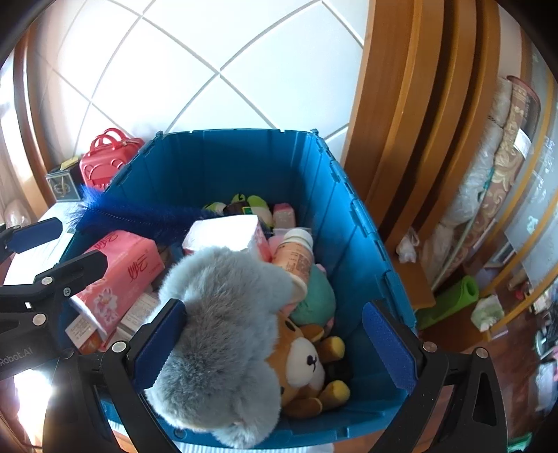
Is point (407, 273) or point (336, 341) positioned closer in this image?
point (336, 341)

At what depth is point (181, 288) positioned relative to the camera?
4.49 inches

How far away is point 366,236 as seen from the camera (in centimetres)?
23.7

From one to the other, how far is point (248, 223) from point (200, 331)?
0.491ft

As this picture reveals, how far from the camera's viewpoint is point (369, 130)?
1.778 ft

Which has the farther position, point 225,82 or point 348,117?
point 348,117

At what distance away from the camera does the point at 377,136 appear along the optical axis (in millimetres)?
551

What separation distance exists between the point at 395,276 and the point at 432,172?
0.622m

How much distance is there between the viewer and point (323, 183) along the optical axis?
0.385m

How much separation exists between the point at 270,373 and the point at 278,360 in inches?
1.88

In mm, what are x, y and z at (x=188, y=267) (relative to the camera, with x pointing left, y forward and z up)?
(51, 120, -18)

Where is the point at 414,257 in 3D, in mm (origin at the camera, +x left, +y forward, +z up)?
(-620, 804, -88)

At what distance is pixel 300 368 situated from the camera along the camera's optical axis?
0.516 ft

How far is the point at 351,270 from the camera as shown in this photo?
263mm

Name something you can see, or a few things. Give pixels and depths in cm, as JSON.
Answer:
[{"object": "blue bristle brush", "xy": [140, 216], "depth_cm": 23.9}, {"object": "blue plastic crate", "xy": [349, 223], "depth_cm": 27.7}, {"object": "red case", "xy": [108, 160], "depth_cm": 55.7}, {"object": "bottle", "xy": [293, 254], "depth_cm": 25.4}, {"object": "grey plush", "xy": [223, 314], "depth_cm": 10.7}, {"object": "brown bear", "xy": [303, 362], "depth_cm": 16.0}]

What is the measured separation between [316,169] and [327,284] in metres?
0.244

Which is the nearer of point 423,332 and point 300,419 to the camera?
point 300,419

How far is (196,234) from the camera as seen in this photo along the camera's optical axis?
24.4cm
